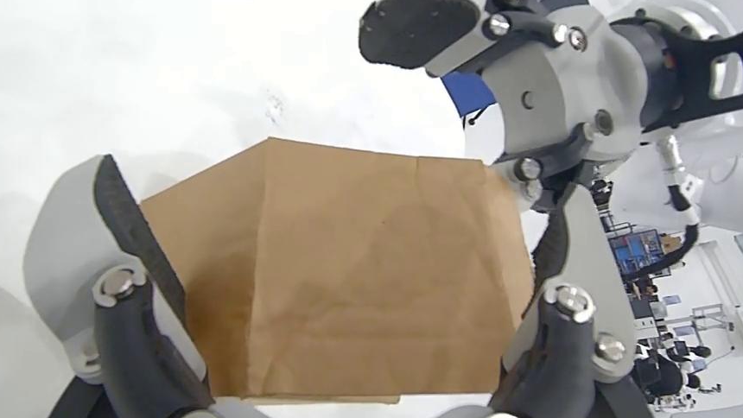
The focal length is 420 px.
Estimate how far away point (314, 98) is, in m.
0.333
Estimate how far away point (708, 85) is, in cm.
18.9
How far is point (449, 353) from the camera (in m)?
0.117
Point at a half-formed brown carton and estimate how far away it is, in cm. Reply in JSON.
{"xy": [348, 267], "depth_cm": 12.4}
